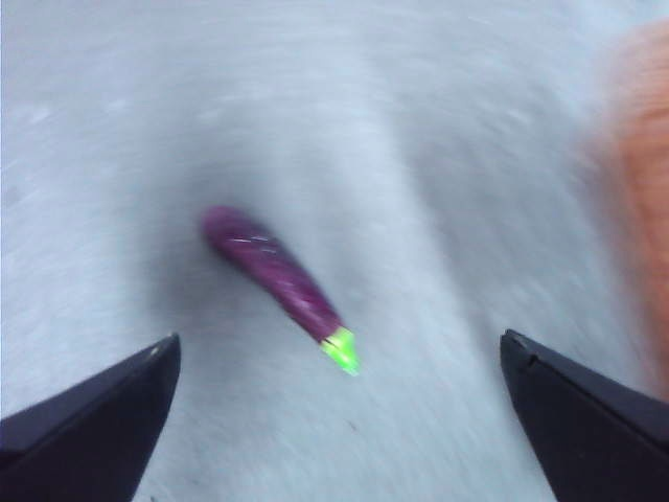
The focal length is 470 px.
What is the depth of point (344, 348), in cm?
37.3
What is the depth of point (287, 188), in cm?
44.6
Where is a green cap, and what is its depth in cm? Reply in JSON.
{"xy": [338, 345], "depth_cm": 37.1}
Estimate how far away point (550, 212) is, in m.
0.482
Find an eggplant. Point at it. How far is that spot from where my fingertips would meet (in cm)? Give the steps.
Where the fingertips would meet: at (342, 347), depth ≈ 13.3 cm
Eggplant: at (243, 240), depth ≈ 37.5 cm
Ahead = object depth - fingertip depth = 37.5 - 13.3 = 24.2 cm
Right of the fingertips ≈ -7.9 cm
Down from the fingertips ≈ -3.6 cm
Distance = √(ahead² + right² + down²) = √(24.2² + (-7.9)² + (-3.6)²) = 25.7 cm
